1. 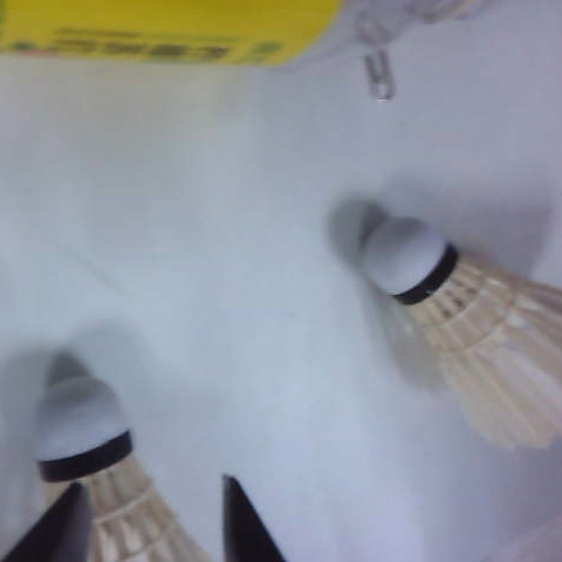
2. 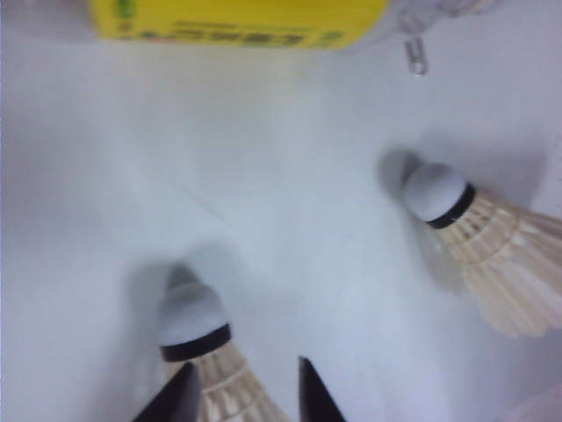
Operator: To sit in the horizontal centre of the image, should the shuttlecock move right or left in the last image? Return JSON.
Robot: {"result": "left"}
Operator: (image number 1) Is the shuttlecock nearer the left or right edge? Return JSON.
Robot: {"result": "right"}
